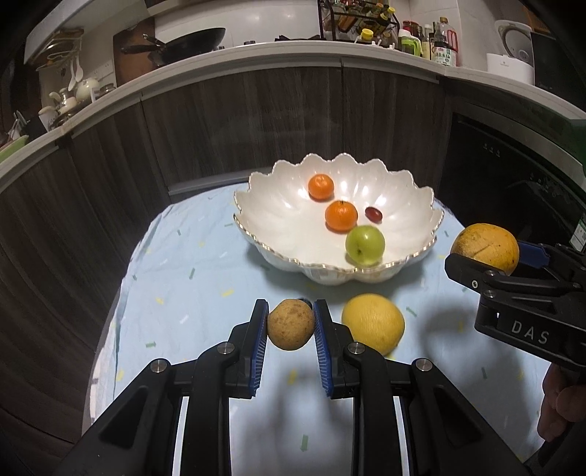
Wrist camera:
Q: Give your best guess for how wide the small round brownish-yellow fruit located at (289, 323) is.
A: Approximately 25 millimeters.
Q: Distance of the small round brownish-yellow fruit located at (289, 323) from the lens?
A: Approximately 102 millimeters.
